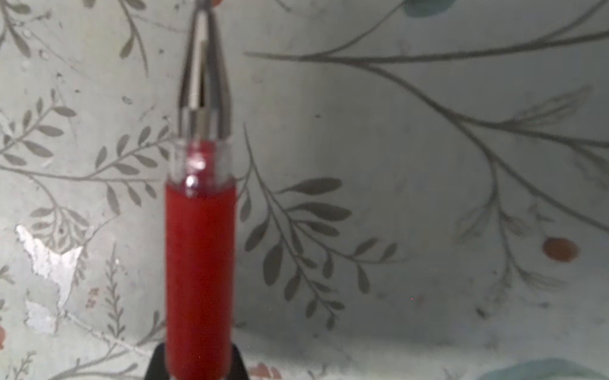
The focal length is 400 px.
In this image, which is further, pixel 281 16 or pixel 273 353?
pixel 273 353

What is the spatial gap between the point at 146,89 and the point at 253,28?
0.029 m

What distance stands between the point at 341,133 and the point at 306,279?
3.7 cm

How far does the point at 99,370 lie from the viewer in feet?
0.369

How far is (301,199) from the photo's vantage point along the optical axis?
0.104m

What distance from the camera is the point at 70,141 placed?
90mm

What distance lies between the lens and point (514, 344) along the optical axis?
0.409ft

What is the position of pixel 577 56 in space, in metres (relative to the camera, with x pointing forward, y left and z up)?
(0.102, -0.057, 0.028)

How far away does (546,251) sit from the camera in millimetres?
117

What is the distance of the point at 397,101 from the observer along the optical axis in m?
0.100

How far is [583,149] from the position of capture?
0.110 meters

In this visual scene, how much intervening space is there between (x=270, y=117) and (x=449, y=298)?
0.209 ft

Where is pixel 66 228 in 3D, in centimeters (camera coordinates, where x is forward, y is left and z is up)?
(9.7, 6.4, -1.0)

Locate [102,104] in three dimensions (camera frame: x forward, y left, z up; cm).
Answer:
(8.9, 5.0, 1.9)

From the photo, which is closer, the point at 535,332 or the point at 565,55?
the point at 565,55

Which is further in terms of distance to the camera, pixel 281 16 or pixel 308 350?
pixel 308 350

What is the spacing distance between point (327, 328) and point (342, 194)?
0.036 meters

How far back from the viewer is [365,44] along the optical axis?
94 mm

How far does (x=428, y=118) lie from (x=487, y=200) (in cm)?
2.4

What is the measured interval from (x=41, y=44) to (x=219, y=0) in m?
0.045

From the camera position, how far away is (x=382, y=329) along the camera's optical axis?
0.119 metres
